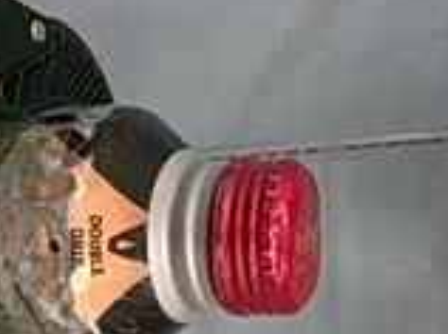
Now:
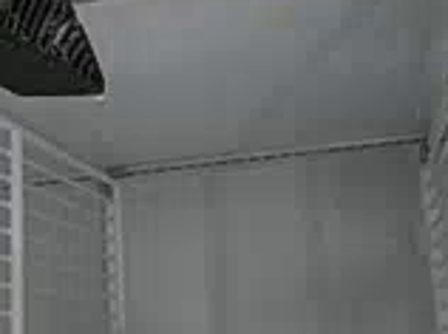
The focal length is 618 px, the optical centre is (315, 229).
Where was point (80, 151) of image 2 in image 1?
hidden
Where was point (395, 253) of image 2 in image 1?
[426, 279]
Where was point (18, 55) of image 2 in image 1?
moved
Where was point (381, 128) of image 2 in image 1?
[414, 122]
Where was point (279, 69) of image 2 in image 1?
[272, 28]
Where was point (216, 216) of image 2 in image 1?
hidden
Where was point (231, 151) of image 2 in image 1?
[225, 146]
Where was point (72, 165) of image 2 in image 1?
hidden
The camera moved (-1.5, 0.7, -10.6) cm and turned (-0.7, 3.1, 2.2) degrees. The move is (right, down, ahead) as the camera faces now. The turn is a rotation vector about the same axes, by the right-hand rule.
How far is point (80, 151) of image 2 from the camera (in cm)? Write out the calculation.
Same point in image 1: hidden, so can't triangulate
Depth by eye ≈ 48.3 cm
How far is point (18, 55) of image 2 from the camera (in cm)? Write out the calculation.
Same point in image 1: it moved, so can't triangulate
Depth by eye ≈ 14.2 cm
